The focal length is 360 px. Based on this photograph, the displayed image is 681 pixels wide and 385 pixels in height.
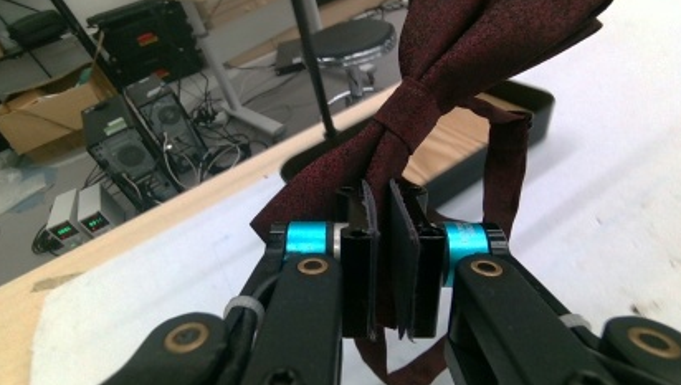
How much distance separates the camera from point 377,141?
9.3 centimetres

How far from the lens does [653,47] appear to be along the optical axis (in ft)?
1.098

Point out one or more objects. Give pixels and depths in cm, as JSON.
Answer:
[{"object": "knot", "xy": [409, 106], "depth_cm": 9.0}]

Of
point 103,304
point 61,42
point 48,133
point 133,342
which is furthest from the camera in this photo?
point 61,42

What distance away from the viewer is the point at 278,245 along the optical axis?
3.15 inches

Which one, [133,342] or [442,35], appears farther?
[133,342]

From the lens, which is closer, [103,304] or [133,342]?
[133,342]

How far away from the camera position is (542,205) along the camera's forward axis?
232mm

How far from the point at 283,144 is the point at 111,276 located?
0.649ft

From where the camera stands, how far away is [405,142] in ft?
0.300

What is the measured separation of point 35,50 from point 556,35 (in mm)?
3002

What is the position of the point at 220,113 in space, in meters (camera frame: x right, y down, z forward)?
(-0.628, -0.415, 1.881)

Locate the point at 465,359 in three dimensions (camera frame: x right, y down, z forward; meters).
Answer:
(0.025, 0.033, 0.071)

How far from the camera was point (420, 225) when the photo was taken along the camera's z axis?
0.273 feet

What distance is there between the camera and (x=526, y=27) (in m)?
0.083

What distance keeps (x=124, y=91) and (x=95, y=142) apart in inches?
18.47

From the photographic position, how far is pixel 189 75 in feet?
8.206

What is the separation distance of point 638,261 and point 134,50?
271.8cm
